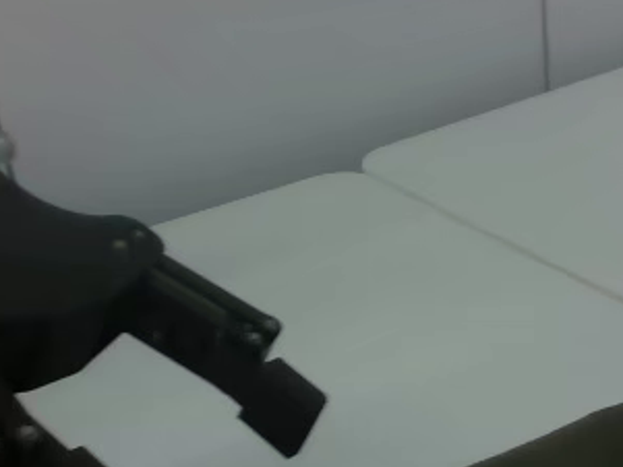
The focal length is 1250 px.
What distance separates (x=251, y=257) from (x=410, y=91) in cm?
23.7

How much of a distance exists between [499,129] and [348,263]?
0.216 m

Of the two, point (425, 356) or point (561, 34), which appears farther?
point (561, 34)

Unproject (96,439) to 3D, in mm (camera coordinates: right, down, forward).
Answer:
(-96, 92, 551)

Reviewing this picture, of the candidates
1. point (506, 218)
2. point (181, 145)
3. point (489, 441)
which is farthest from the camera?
point (181, 145)

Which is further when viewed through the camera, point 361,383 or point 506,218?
point 506,218

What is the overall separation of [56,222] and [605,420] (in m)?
0.266

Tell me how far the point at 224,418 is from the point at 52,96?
0.314m

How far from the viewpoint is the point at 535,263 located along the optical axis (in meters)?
0.657

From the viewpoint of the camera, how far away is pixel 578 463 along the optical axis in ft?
1.581

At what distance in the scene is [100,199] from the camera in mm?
820

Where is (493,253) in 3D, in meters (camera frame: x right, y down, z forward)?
(0.098, 0.011, 0.675)

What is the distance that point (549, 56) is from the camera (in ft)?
3.094

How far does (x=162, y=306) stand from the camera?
0.354 m

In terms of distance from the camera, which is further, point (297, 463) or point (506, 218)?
point (506, 218)

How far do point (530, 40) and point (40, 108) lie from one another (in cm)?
36.4

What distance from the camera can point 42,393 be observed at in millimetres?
597

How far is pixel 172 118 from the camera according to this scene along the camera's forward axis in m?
0.828

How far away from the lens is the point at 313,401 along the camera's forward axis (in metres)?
0.371

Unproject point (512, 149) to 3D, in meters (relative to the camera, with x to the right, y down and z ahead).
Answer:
(0.130, -0.054, 0.821)

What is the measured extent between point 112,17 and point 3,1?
69mm

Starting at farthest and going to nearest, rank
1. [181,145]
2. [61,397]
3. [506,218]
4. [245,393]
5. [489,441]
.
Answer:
[181,145] > [506,218] > [61,397] > [489,441] > [245,393]

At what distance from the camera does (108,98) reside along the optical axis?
0.805 meters
